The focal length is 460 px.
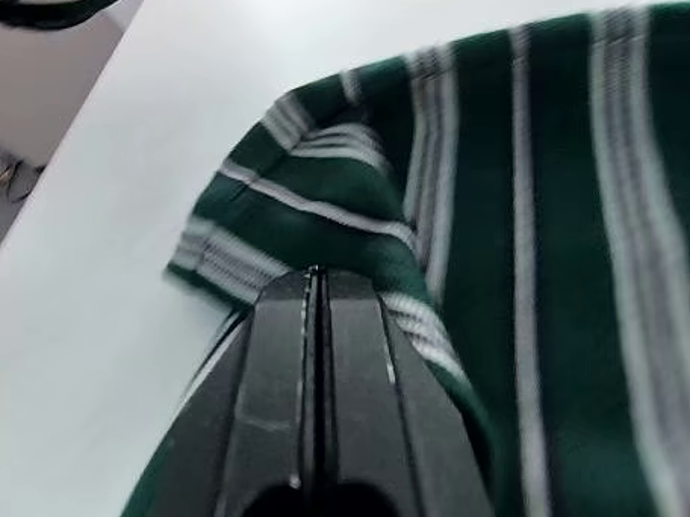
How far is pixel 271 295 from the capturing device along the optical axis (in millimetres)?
87

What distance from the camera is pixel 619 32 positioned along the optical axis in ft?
0.35

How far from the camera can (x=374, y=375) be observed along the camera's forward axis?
6.5 centimetres

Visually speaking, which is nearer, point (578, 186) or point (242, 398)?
point (242, 398)

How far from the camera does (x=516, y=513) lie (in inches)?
2.91

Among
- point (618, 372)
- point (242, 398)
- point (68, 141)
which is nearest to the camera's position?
point (242, 398)

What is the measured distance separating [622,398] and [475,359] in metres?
0.02

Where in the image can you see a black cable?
(14, 11)

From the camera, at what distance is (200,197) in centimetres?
12.2

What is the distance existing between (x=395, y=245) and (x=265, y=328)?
3.8 centimetres

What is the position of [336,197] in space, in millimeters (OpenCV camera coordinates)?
(-2, -14, 108)

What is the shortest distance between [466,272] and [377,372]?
0.132 feet

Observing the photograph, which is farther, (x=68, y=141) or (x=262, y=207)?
(x=68, y=141)

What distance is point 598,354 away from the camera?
8.5 centimetres

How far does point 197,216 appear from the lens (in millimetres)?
117

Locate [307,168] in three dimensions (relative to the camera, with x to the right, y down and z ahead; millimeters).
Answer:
(-9, -22, 115)

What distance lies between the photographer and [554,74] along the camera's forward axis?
0.366 feet

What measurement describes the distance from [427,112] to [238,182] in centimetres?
5.1
